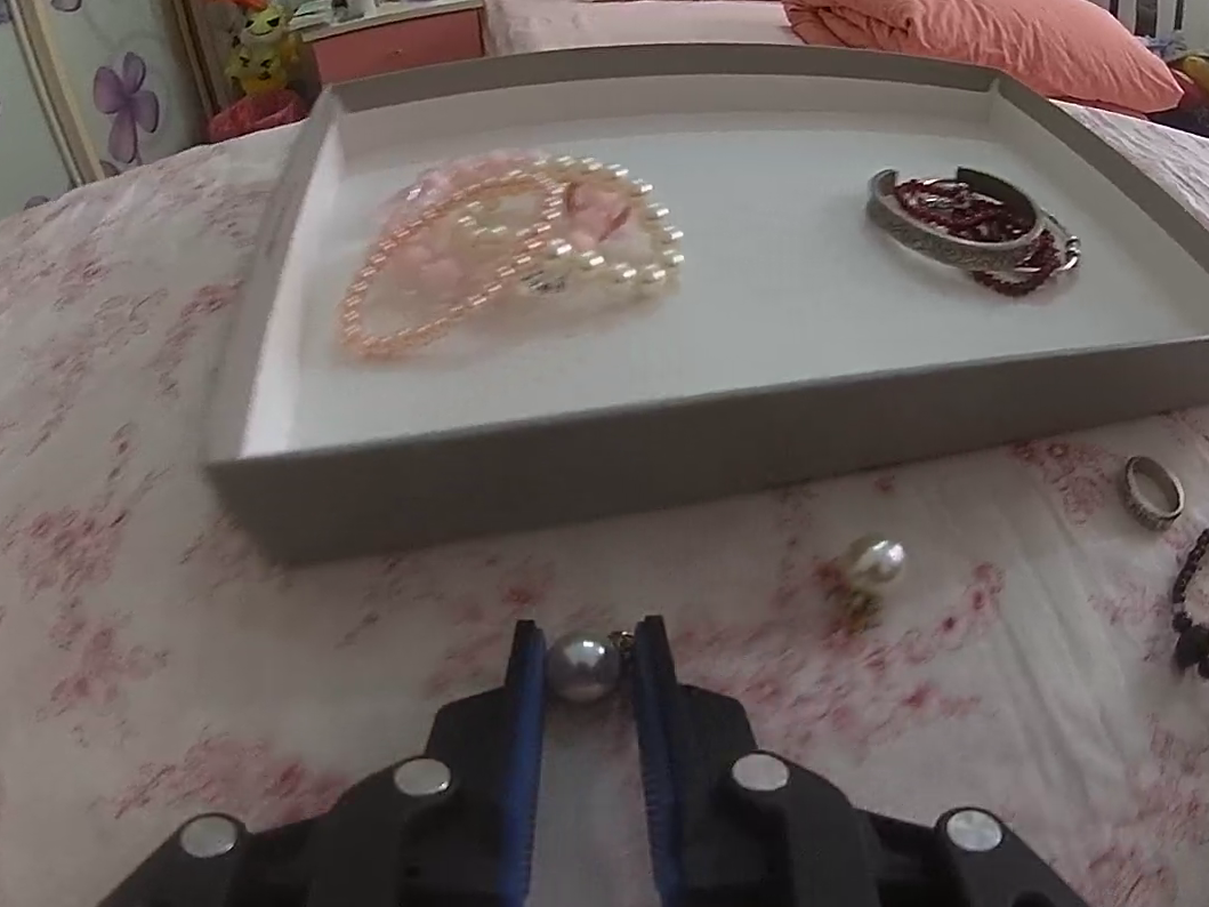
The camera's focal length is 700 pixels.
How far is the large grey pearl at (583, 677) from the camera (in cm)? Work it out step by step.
True size: about 1.3 cm
Edges: (583, 632), (583, 703)
Apparent size = 703 - 632 = 71 px
Distance = focal length * true size / apparent size = 700 * 1.3 / 71 = 12.8 cm
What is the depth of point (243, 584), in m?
0.142
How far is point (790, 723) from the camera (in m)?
0.121
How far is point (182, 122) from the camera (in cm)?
156.1
